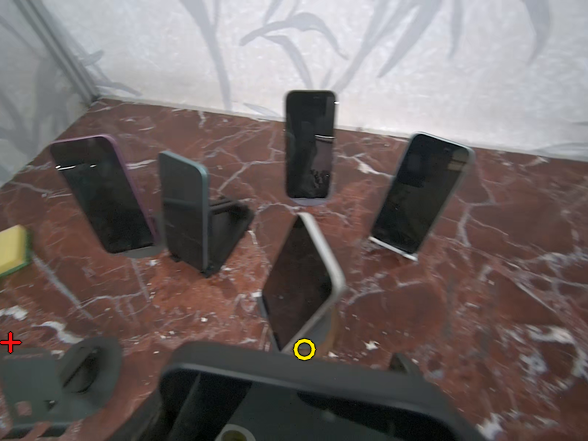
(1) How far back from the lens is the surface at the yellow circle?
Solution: 299 mm.
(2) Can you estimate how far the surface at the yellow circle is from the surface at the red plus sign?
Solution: 384 mm.
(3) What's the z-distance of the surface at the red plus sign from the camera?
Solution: 321 mm.
